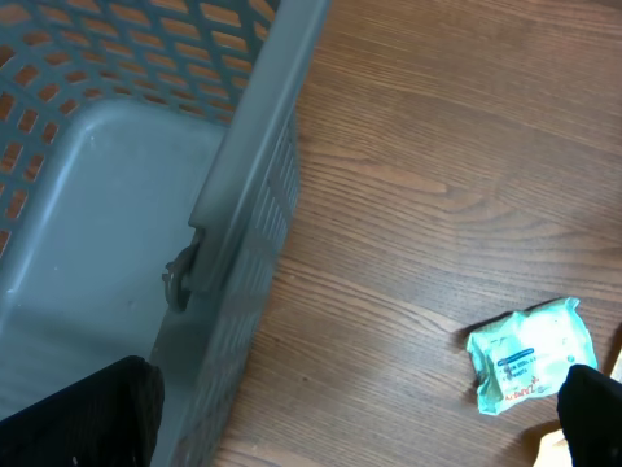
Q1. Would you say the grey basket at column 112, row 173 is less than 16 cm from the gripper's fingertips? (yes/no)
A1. No.

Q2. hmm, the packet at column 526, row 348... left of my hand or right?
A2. The packet at column 526, row 348? right.

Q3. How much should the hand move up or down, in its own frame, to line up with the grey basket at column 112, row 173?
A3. It's 5.0 cm down in the gripper's frame.

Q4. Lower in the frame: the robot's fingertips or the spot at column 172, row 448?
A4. In the frame, the spot at column 172, row 448 appears lower than the robot's fingertips.

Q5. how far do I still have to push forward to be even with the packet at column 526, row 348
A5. About 21.5 cm.

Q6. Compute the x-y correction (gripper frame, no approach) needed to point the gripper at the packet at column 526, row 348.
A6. The gripper should go 14.9 cm right and 17.8 cm down.

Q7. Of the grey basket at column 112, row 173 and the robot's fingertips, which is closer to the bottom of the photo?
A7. The robot's fingertips are closer to the bottom edge than the grey basket at column 112, row 173.

